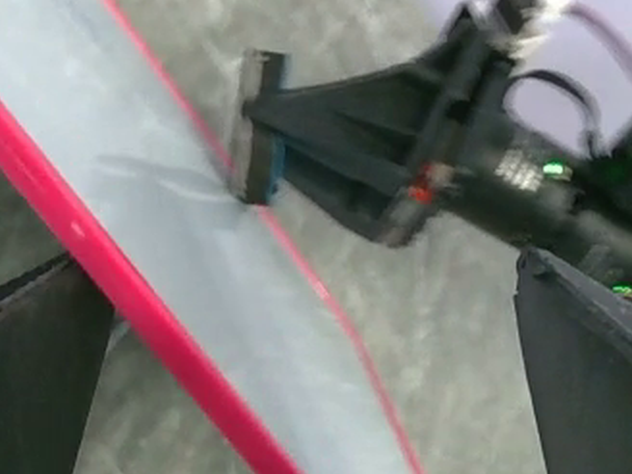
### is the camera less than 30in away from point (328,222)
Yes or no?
Yes

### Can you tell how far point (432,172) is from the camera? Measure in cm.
33.0cm

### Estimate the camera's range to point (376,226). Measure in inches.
14.3in

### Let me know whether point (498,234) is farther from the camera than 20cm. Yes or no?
Yes

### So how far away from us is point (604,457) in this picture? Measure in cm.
10.1cm

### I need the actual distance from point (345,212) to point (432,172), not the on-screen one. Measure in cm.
5.4cm

